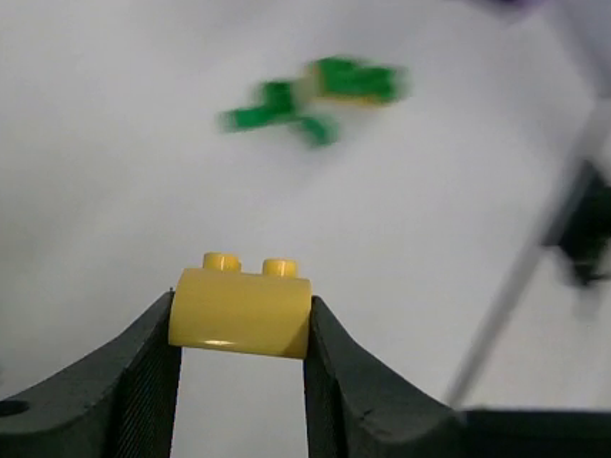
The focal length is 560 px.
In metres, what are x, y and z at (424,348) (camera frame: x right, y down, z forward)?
(0.111, 0.113, 0.532)

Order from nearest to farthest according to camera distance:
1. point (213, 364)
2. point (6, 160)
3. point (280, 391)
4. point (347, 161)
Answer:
1. point (6, 160)
2. point (213, 364)
3. point (280, 391)
4. point (347, 161)

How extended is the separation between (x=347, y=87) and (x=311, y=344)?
430 mm

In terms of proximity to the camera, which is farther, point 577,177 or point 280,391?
point 577,177

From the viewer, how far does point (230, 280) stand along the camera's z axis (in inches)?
5.19

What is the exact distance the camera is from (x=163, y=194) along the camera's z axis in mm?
413

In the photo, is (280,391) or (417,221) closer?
(280,391)

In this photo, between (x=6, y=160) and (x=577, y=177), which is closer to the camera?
(x=6, y=160)

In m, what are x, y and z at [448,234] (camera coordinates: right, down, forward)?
(0.149, 0.006, 0.595)

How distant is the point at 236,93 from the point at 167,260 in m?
0.162

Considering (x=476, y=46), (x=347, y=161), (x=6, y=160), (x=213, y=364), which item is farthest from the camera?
(x=476, y=46)

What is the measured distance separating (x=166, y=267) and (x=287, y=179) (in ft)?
0.462

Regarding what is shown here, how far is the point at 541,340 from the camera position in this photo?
637 millimetres

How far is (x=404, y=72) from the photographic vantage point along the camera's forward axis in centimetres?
61.9

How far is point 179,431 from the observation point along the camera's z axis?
0.376 m

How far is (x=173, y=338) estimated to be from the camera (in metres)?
0.126

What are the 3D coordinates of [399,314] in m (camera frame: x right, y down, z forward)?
(0.086, 0.079, 0.524)

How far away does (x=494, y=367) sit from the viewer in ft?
1.895

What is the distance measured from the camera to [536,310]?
64.3cm

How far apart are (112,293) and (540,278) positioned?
0.498m

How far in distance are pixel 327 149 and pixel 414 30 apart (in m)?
0.223

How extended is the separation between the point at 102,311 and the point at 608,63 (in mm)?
855

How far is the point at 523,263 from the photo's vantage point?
65.8 centimetres
